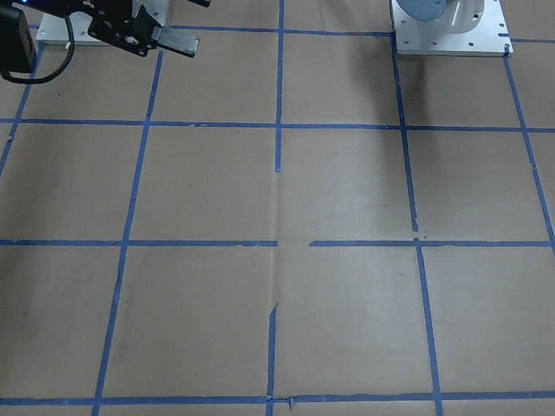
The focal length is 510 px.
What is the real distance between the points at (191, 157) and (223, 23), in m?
0.335
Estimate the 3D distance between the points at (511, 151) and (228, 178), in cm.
53.6
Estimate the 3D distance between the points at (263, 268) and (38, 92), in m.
0.572
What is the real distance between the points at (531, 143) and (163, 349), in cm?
74.9
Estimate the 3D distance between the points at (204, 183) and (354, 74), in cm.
38.0
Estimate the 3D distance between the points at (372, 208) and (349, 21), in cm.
44.5
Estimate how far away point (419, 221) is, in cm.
88.6
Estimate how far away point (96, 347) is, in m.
0.757
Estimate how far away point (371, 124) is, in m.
0.983
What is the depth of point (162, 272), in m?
0.825
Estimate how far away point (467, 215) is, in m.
0.897
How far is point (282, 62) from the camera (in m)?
1.042
